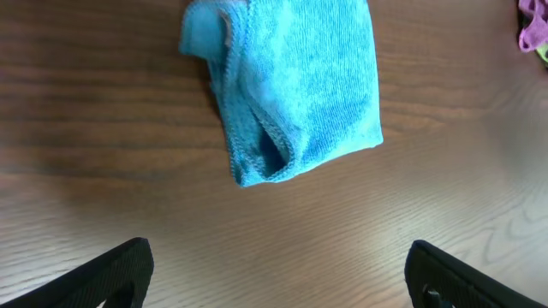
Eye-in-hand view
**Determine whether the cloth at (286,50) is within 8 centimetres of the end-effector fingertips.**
nope

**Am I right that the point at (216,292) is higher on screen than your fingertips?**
nope

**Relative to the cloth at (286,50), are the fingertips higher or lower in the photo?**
lower

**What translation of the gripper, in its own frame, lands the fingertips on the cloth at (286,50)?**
0.7 centimetres right, 5.3 centimetres up, 13.1 centimetres forward

